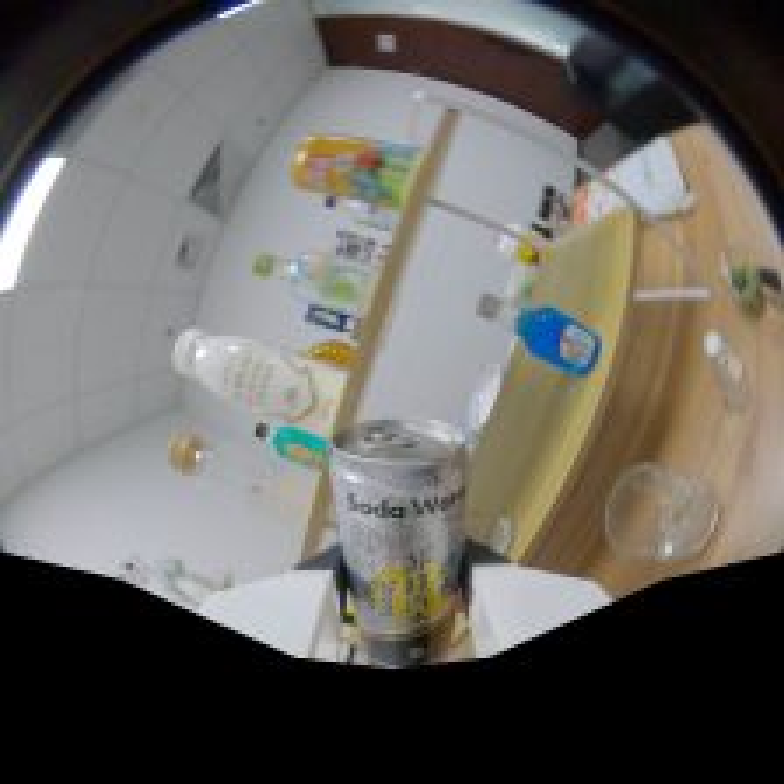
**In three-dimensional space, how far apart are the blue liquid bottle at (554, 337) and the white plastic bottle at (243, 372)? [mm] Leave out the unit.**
219

